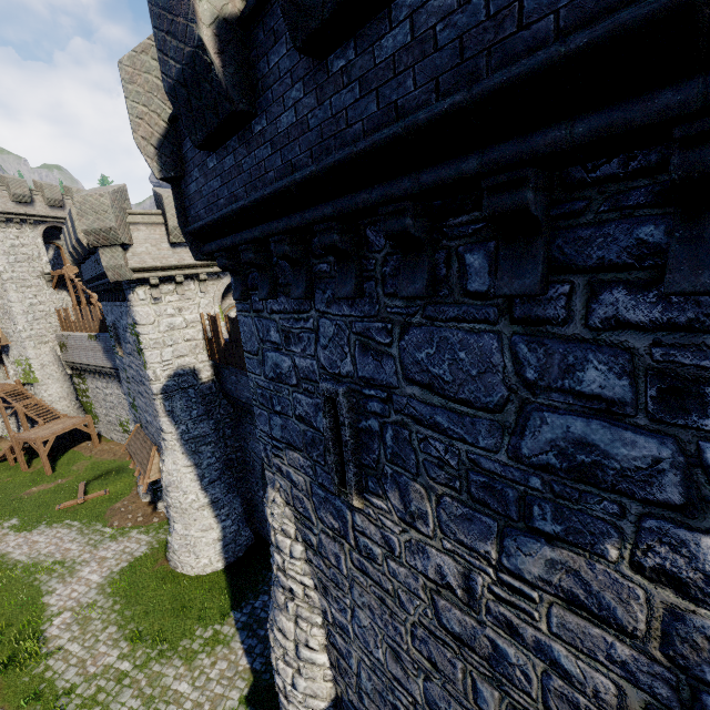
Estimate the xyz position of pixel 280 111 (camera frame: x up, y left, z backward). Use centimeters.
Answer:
(256, 79, -373)

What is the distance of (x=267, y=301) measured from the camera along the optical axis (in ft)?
19.3

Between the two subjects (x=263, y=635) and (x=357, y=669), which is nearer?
(x=357, y=669)

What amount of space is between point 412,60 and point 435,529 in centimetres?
446

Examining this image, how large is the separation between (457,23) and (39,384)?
41.5m

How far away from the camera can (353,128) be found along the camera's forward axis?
3041 millimetres

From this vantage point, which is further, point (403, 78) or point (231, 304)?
point (231, 304)

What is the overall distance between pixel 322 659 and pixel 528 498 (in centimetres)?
704

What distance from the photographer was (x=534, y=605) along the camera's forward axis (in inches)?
132

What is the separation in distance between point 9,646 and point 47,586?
3041 mm

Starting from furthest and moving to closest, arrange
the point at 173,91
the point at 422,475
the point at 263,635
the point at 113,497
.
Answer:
1. the point at 113,497
2. the point at 263,635
3. the point at 173,91
4. the point at 422,475

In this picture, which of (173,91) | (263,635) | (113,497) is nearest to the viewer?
(173,91)

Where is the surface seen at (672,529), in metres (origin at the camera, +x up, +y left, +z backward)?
(-1.18, -2.15, -2.40)

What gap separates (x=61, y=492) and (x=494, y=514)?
107 feet

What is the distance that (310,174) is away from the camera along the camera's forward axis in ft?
11.5

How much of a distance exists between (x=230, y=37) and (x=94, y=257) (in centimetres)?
1601

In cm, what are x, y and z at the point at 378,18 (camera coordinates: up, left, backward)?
(249, -18, -262)

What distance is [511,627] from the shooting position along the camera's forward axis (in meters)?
3.62

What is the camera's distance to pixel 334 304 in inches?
180

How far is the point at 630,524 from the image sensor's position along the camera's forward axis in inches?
102

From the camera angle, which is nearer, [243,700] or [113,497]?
[243,700]

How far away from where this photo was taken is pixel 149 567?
1781cm

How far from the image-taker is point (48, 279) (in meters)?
32.0
